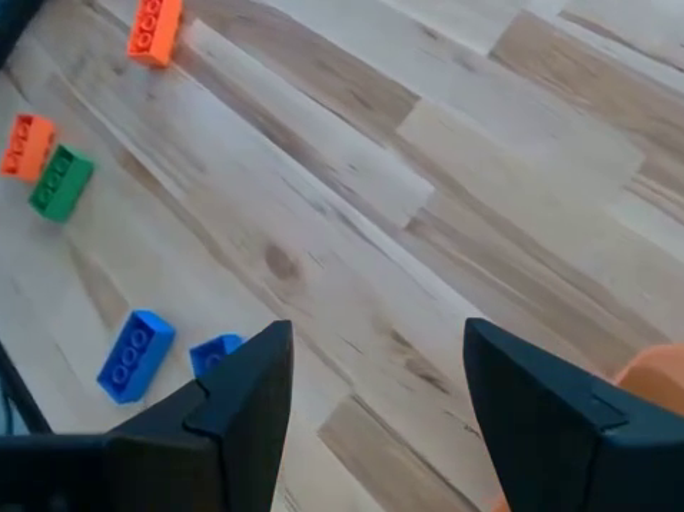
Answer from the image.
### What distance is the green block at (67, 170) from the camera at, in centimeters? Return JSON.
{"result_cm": 41.8}

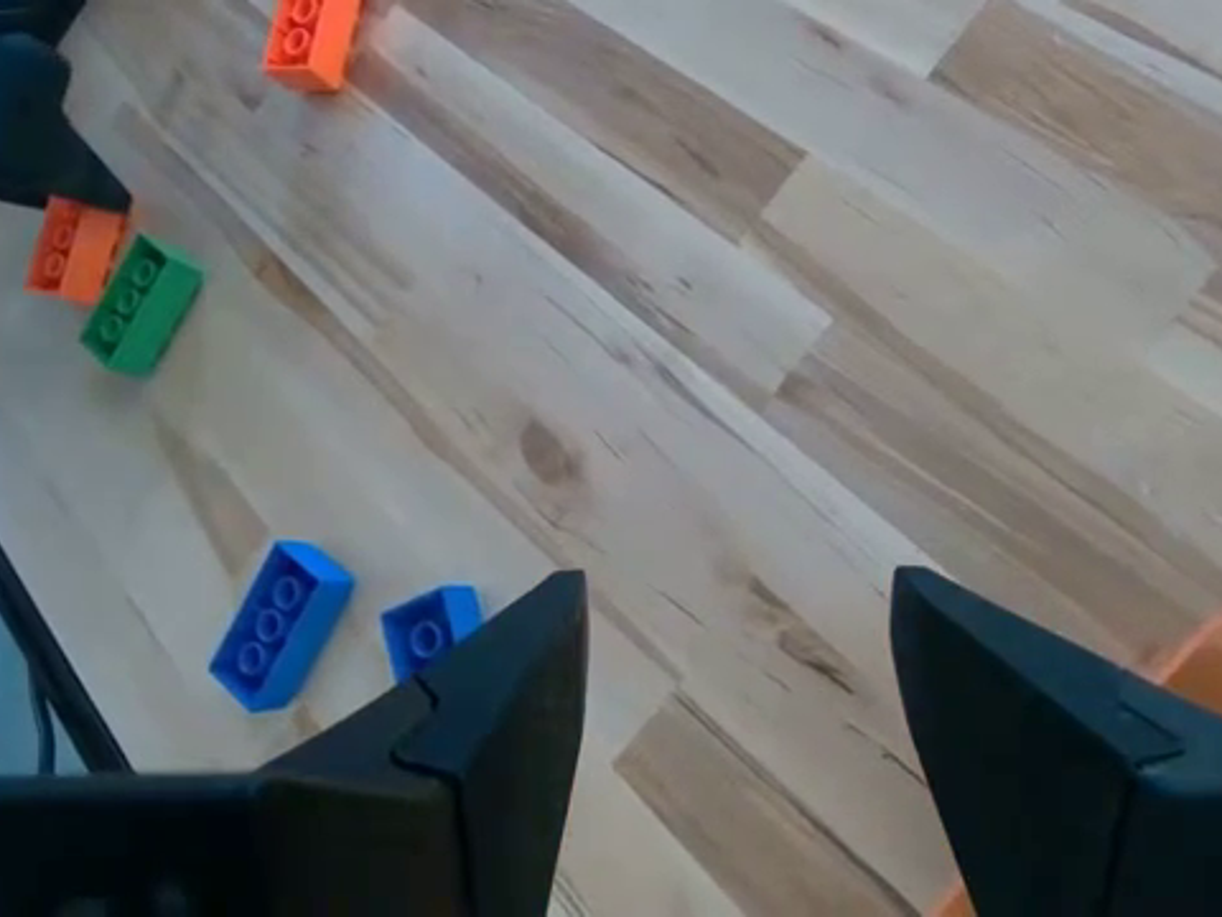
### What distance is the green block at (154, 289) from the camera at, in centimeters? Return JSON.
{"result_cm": 40.2}

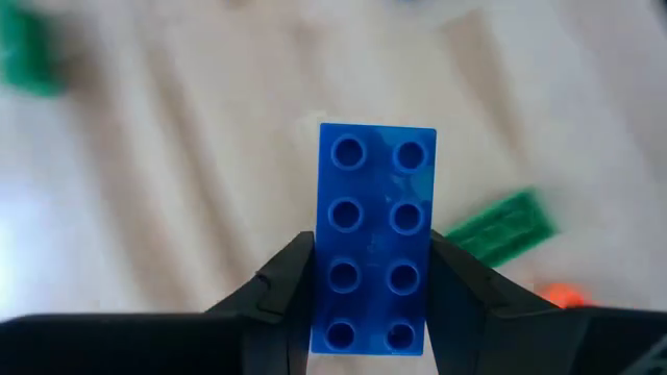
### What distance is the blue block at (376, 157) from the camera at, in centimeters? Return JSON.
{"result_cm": 9.0}

